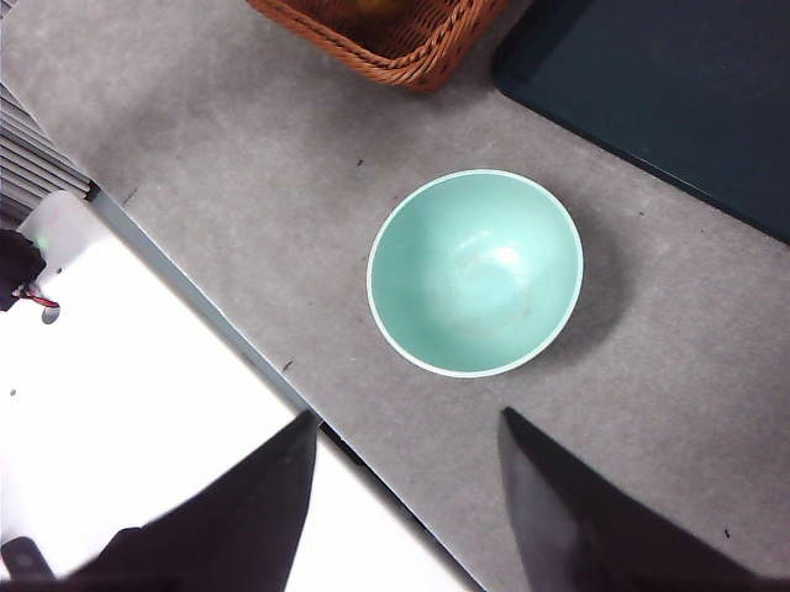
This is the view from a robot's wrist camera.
For the TCP to aim directly at the basket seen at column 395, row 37, the required in-plane correction is seven millimetres to the left and one hundred one millimetres up.
For the TCP to aim directly at the dark rectangular plate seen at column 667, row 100, the required in-plane correction is one hundred sixty-five millimetres to the right and fifty-nine millimetres up.
To reach the mint-green ribbed bowl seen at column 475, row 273, the hand has to go right.
In the gripper's forward direction, the gap from the tips to the basket measures three hundred seventy-two millimetres.
Moving straight along its axis, the tool tip reaches the level of the dark rectangular plate after two hundred sixty-eight millimetres.
